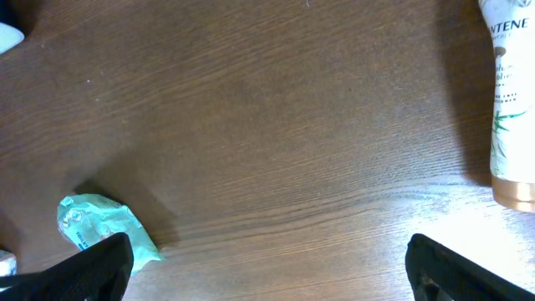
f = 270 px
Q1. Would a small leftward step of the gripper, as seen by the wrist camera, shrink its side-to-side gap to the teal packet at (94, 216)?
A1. yes

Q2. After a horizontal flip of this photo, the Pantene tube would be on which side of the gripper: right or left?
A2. left

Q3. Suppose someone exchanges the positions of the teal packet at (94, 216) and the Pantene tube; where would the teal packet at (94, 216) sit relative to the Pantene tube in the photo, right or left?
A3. right

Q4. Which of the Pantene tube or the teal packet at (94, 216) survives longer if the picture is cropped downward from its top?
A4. the teal packet

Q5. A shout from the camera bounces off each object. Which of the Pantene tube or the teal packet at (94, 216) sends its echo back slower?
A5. the teal packet

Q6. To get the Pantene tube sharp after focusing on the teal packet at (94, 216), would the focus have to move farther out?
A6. no

